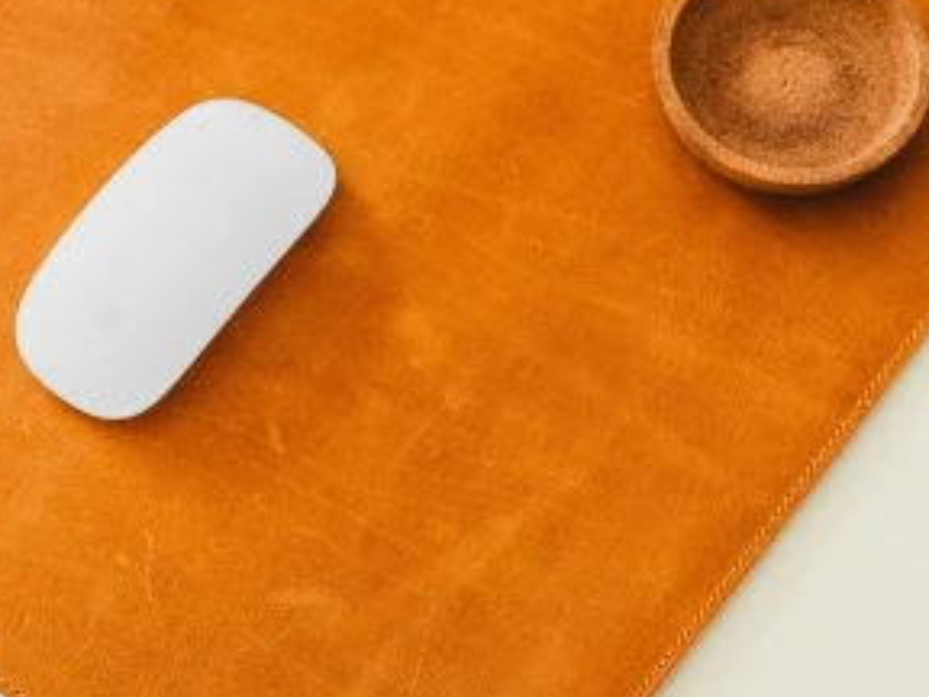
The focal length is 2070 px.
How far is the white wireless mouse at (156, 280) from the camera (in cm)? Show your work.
Edges: (284, 119), (49, 394)
Physical span ≈ 13.2 cm
Apparent span = √((284 − 49)² + (394 − 119)²) = 362 px
Depth = focal length × physical span ÷ apparent span = 2070 × 13.2 ÷ 362 = 75.5 cm
